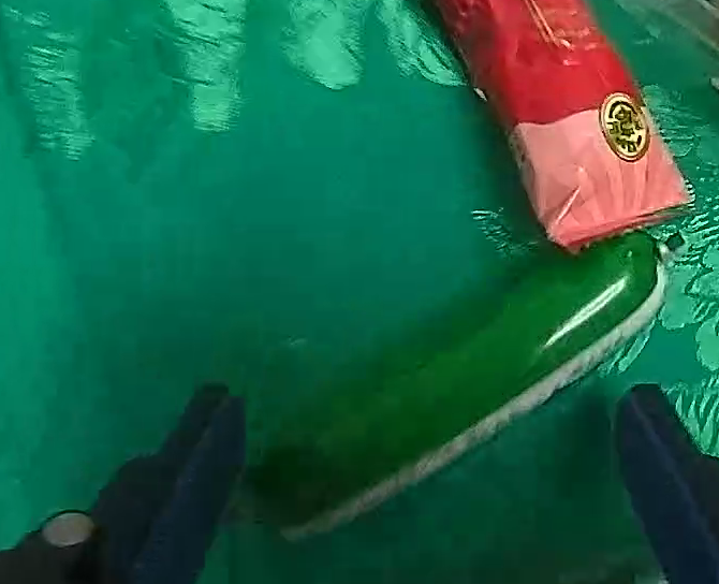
Query: what depth is the red snack packet seen at (515, 45) at
No need to be exact.
Result: 0.13 metres
Query: When you look at this picture and think about how far things are from the camera, which would you say is nearer, the spot at (28, 9) or the spot at (563, 381)?
Result: the spot at (563, 381)
Query: i need the depth for the green sausage stick seen at (472, 378)
No need to be exact.
Result: 0.12 metres
Query: How far back from the spot at (220, 280) is the spot at (75, 75) along the optical axis? No need to be exact.
Result: 0.03 metres
Query: quick q: the spot at (663, 122) farther from cam than the spot at (160, 101)? Return a boolean.
Result: false
